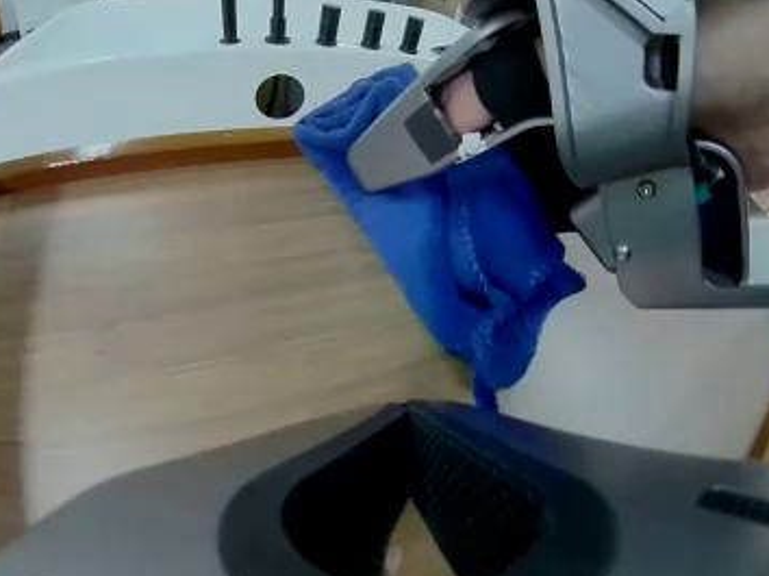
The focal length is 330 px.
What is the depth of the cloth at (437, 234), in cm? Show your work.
Real size: about 7.6 cm
Endpoints: (387, 270), (524, 174)
Apparent size = sqrt((524 - 387)^2 + (270 - 174)^2) = 167 px
Distance = focal length * real size / apparent size = 330 * 7.6 / 167 = 15.0 cm
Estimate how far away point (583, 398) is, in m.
0.138
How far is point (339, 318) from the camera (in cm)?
13.4
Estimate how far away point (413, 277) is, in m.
0.139
